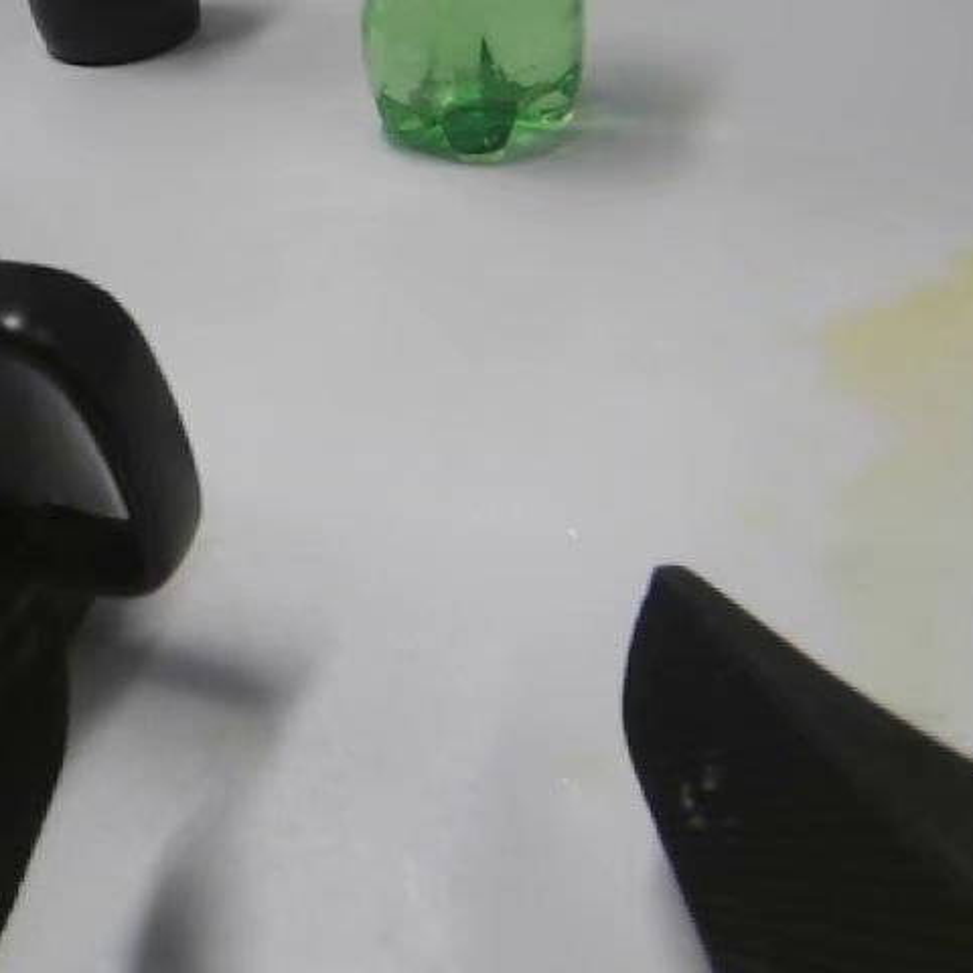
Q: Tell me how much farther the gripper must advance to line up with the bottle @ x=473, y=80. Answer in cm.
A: About 18 cm
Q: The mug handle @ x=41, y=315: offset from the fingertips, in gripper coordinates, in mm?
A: Left by 34 mm, up by 41 mm and forward by 10 mm
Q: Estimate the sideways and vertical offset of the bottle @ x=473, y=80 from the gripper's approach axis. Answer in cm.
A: Right by 4 cm and up by 5 cm
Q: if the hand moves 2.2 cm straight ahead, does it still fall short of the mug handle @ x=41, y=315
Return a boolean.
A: False
